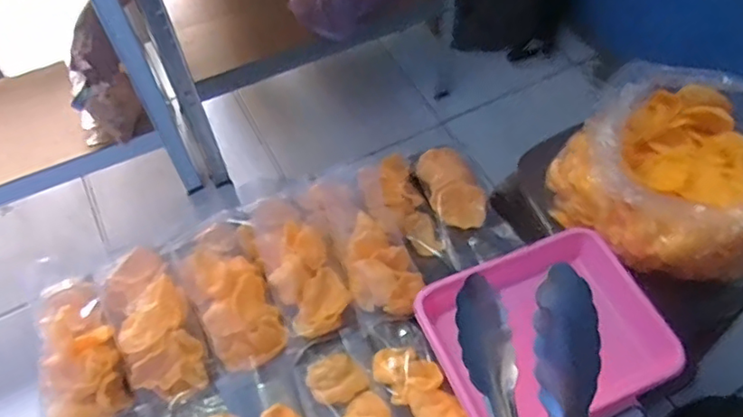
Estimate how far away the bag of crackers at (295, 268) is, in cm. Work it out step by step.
Opposite edges: (268, 198), (329, 332)
Real size: about 17.1 cm
Size in the image = sqrt((329 - 268)^2 + (332 - 198)^2) = 147 px
Focal length: about 600 px
Distance = focal length * real size / size in the image = 600 * 17.1 / 147 = 69.8 cm
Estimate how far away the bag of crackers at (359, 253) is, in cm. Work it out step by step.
Opposite edges: (326, 180), (404, 316)
Real size: about 18.6 cm
Size in the image = sqrt((404 - 326)^2 + (316 - 180)^2) = 157 px
Distance = focal length * real size / size in the image = 600 * 18.6 / 157 = 71.1 cm
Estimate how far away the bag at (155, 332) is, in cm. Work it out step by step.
Opposite edges: (130, 251), (178, 393)
Real size: about 16.6 cm
Size in the image = sqrt((178 - 130)^2 + (393 - 251)^2) = 150 px
Distance = focal length * real size / size in the image = 600 * 16.6 / 150 = 66.4 cm
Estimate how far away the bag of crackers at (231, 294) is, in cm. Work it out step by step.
Opposite edges: (202, 226), (266, 363)
Real size: about 17.1 cm
Size in the image = sqrt((266 - 202)^2 + (363 - 226)^2) = 151 px
Distance = focal length * real size / size in the image = 600 * 17.1 / 151 = 67.9 cm
